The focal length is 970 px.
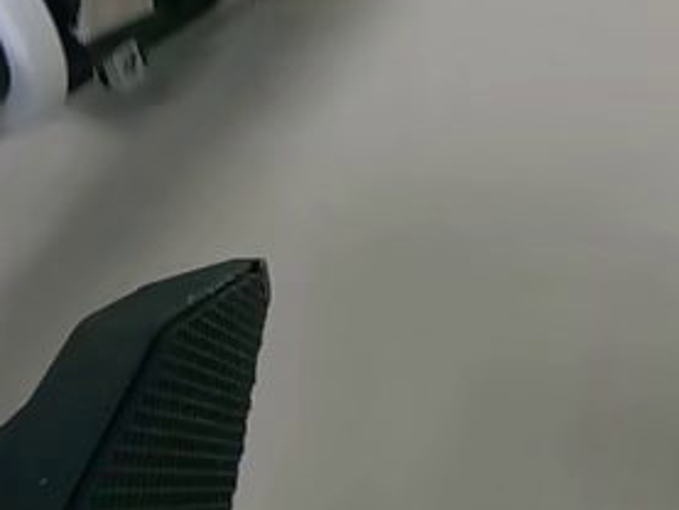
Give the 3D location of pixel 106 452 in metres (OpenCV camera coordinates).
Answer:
(-0.015, 0.013, 0.068)

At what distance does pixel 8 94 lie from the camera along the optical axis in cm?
25.2

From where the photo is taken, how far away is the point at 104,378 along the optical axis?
0.075 metres

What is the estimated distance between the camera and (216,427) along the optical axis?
8.9 centimetres

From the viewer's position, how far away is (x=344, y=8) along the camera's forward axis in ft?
0.969

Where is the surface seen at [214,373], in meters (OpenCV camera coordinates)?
(-0.011, 0.011, 0.090)

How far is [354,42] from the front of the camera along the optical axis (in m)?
0.285

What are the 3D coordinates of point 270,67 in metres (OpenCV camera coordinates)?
(-0.020, -0.057, 0.294)

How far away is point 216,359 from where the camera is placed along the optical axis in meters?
0.090

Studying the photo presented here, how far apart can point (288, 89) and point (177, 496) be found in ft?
0.707

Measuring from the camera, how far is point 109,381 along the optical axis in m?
0.074

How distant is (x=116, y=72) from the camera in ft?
0.897

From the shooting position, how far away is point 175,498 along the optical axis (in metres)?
0.079
